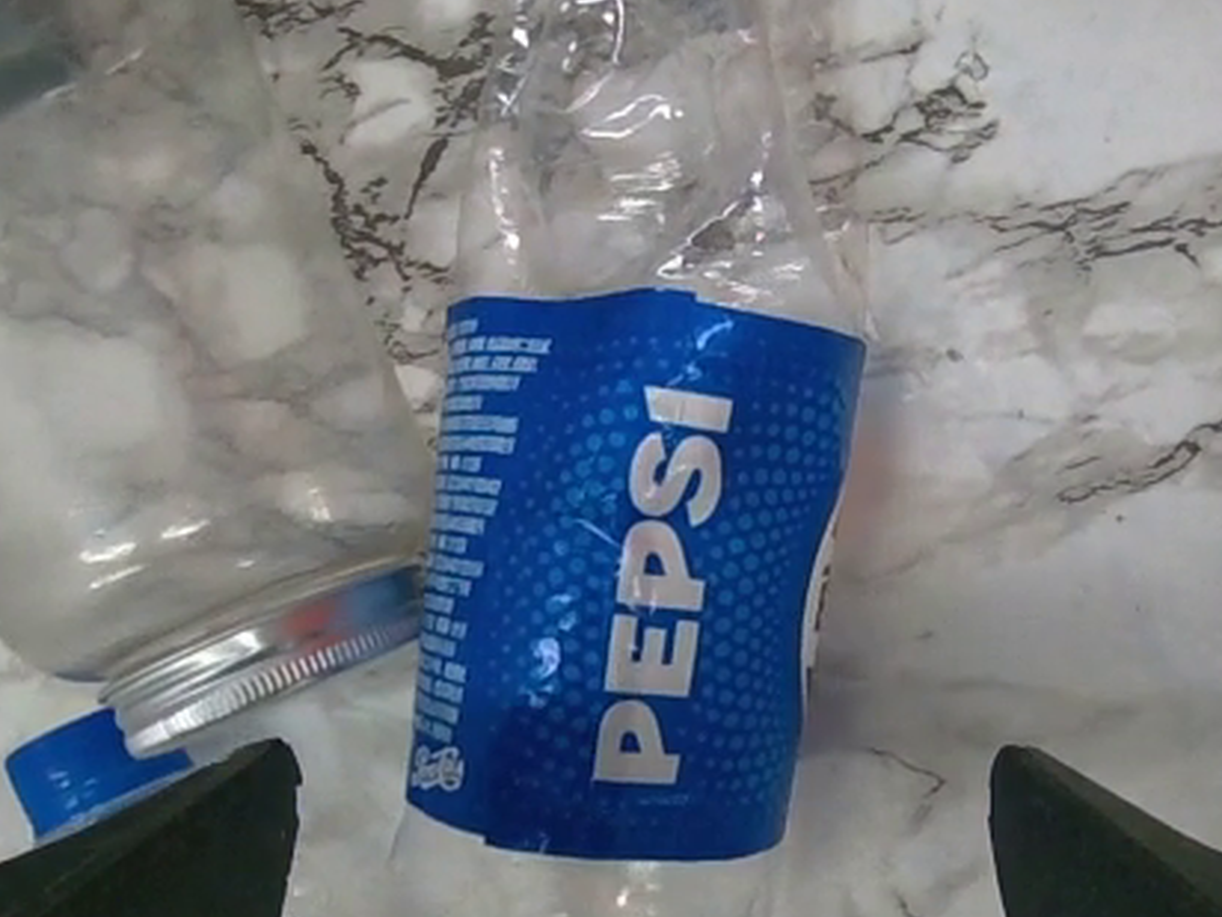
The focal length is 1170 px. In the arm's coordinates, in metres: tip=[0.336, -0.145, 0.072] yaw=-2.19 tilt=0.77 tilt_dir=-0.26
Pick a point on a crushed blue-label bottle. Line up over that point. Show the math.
Crushed blue-label bottle: pixel (642, 464)
Where the gripper would land: (666, 754)
Error right in the image ≈ -0.003 m
Error up in the image ≈ 0.038 m
Image right, in the arm's axes = (cos(yaw), sin(yaw)) = (cos(-2.19), sin(-2.19)) = (-0.580, -0.814)
Image up, in the arm's axes = (-sin(yaw), cos(yaw)) = (0.814, -0.580)
Move = error right * image right + error up * image up = -0.003 * (-0.580, -0.814) + 0.038 * (0.814, -0.580) = (0.033, -0.020) m
Goal = tip + move = (0.336, -0.145) + (0.033, -0.020) = (0.369, -0.165) m
Length of the move = sqrt(0.033^2 + (-0.020)^2) = 0.039 m
Lined up already (within 0.02 m)? 0.039 >= 0.02, so no
